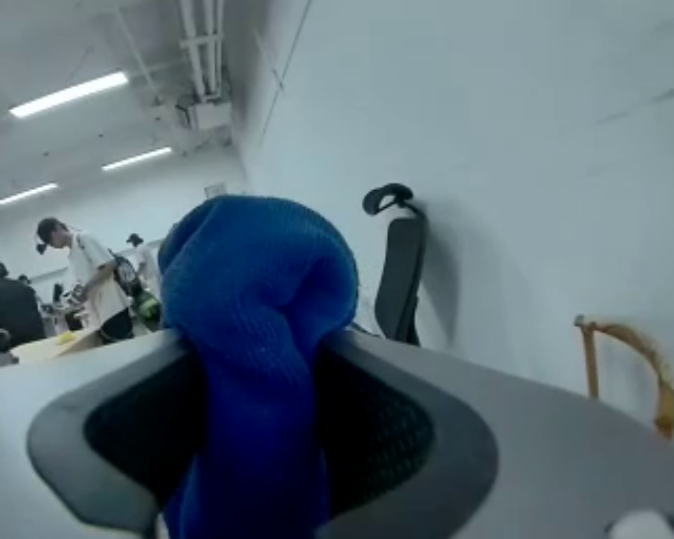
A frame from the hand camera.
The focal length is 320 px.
The distance from the camera to the cloth at [251, 373] is 0.3 feet.
Comparing pixel [255, 70] and pixel [146, 403], the more distant object is pixel [255, 70].
Behind pixel [418, 83], at a greater camera distance, sits pixel [159, 13], by 3.9 feet.
The front-to-back separation from pixel [403, 331] back to pixel [327, 154] is 2.5 feet.
In camera coordinates, pixel [283, 100] has a depth of 7.4 feet.
Pixel [146, 403] and the cloth at [251, 373] sit about 0.1 feet from each other.
The direct distance between pixel [159, 13] and pixel [403, 331] works out to 11.7 feet.
